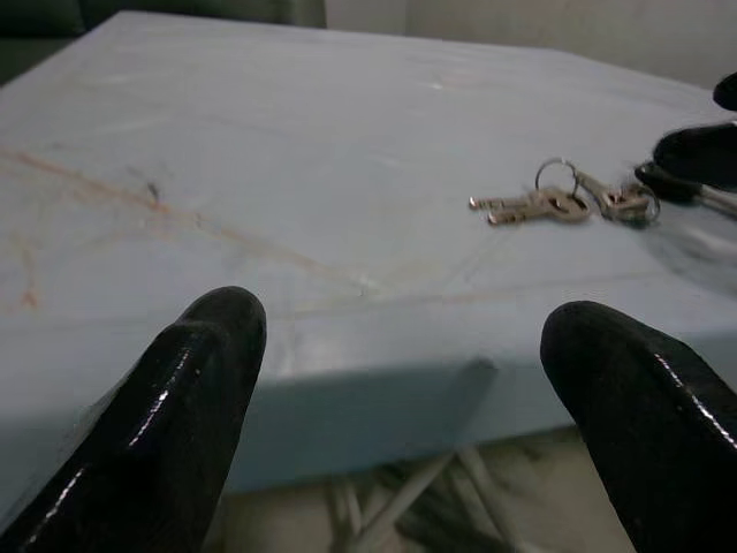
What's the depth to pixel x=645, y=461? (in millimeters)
70mm from the camera.

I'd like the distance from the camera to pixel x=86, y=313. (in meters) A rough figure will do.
The camera is 0.14m from pixel x=86, y=313.

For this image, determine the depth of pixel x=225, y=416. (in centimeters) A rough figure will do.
Around 8cm.

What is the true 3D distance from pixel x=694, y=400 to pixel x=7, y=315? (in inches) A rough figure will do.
Straight line: 6in.

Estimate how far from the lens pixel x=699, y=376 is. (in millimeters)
67mm from the camera.

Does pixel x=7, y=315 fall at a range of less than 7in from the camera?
yes

